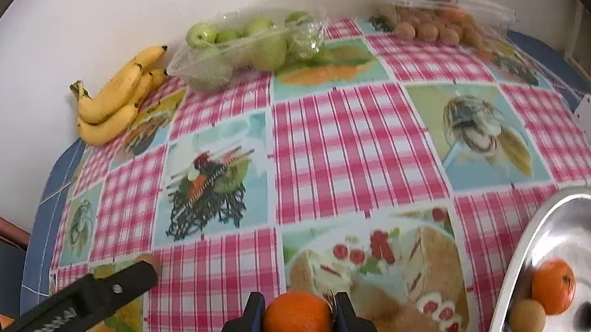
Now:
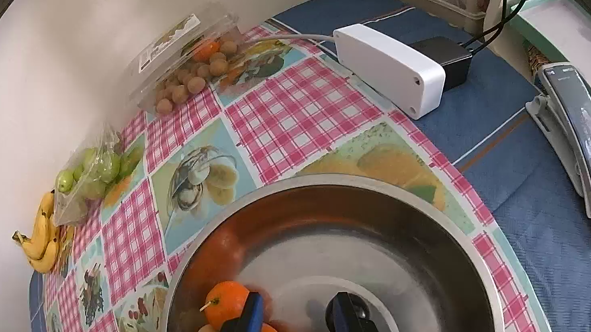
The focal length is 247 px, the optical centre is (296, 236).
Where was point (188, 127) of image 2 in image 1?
[456, 69]
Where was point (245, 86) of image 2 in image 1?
[511, 76]
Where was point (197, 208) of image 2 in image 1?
[494, 160]
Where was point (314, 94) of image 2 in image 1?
[568, 129]
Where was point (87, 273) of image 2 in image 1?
[206, 157]
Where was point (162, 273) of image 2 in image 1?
[442, 211]
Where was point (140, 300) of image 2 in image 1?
[378, 234]
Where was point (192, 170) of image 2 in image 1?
[479, 116]
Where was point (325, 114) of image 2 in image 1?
[577, 151]
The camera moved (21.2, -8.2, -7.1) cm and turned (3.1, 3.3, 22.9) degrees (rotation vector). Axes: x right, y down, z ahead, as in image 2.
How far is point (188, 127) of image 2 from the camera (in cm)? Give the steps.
In image 1: (456, 69)
Lens distortion: too large to triangulate
Estimated depth ≈ 26.3 cm
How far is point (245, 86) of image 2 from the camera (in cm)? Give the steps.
In image 1: (511, 76)
Lens distortion: too large to triangulate
Estimated depth ≈ 24.9 cm
